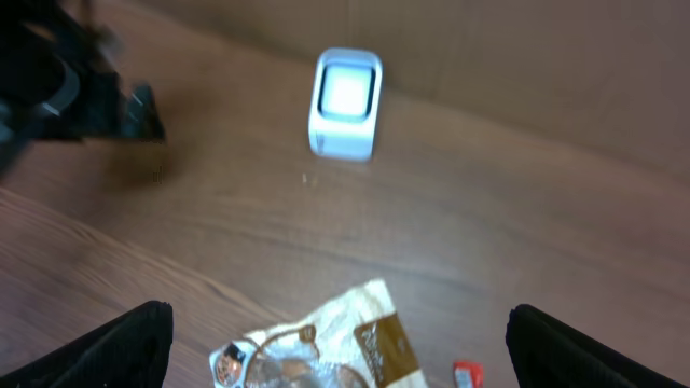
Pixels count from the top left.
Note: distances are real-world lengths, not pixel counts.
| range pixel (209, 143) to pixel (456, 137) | 14.6 inches |
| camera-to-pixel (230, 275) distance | 17.8 inches |
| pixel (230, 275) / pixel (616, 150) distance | 21.9 inches |
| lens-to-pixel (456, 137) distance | 20.4 inches |
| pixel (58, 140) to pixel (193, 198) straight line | 6.9 inches |
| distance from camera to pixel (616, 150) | 19.1 inches |
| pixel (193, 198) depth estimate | 19.6 inches |
